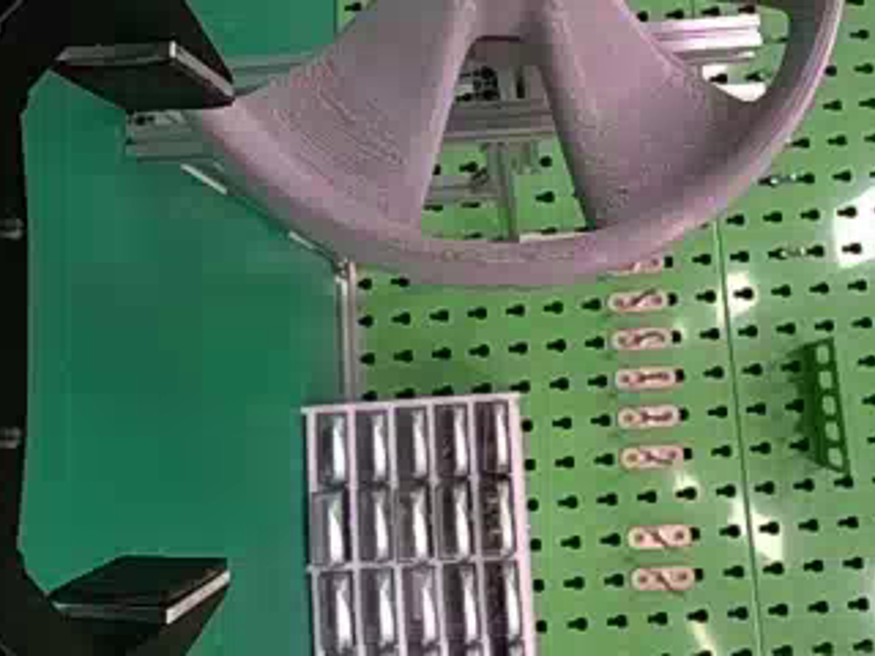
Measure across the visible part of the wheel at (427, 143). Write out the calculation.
Physical size ≈ 21.9 cm
Edges: (209, 143), (783, 143)
Apparent size = 783 - 209 = 574 px
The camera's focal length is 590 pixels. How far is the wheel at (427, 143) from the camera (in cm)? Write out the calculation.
Distance = focal length * physical size / apparent size = 590 * 21.9 / 574 = 22.5 cm
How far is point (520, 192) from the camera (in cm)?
79.2
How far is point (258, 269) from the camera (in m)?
0.548
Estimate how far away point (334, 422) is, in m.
0.614
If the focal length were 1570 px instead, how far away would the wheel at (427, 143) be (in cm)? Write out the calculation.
Distance = focal length * physical size / apparent size = 1570 * 21.9 / 574 = 59.9 cm
